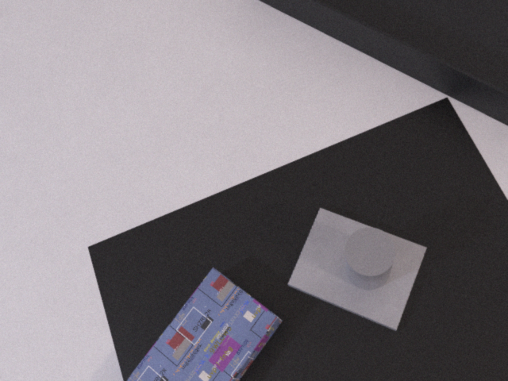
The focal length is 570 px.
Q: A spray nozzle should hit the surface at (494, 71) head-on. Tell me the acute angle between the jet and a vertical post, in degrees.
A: 0
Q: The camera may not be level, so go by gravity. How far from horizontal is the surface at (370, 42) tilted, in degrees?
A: 90
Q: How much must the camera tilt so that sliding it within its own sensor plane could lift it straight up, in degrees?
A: 68
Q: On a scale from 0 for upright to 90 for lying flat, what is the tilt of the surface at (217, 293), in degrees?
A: 90
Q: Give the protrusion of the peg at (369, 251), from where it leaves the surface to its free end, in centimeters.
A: 6
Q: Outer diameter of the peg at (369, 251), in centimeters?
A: 4
